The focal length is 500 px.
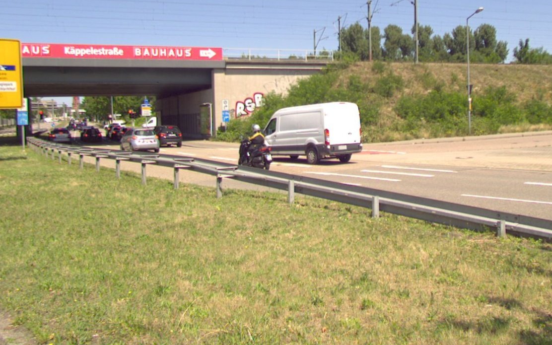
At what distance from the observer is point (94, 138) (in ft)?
169

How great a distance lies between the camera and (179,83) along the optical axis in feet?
143

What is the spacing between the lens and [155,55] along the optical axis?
40896mm

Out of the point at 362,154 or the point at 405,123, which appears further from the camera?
the point at 405,123

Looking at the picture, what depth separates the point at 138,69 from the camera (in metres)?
40.7

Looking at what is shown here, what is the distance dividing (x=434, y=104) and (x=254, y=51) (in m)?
16.1

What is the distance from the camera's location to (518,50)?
6150 cm

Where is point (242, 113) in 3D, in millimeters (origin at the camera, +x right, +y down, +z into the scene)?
(-2850, -4974, 43316)

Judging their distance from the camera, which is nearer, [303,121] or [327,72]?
[303,121]

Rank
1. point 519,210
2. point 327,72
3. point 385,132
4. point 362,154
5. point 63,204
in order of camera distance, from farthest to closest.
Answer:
point 327,72
point 385,132
point 362,154
point 63,204
point 519,210

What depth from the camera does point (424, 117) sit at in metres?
37.4

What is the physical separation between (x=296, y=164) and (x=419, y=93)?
22.3 m

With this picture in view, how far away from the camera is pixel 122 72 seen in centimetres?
4243

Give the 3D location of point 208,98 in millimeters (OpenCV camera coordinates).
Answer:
(-5899, -6430, 44345)

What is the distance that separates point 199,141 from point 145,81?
8021mm

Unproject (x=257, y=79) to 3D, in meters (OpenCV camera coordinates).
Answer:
(-1.52, -7.91, 43.27)

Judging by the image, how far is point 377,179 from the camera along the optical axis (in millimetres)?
14863

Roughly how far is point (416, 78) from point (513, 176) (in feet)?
100

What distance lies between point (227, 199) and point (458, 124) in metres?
28.6

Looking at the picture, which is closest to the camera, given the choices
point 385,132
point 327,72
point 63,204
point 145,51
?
point 63,204

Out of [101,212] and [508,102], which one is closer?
[101,212]

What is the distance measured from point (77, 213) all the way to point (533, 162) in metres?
16.6

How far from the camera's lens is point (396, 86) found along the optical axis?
128ft
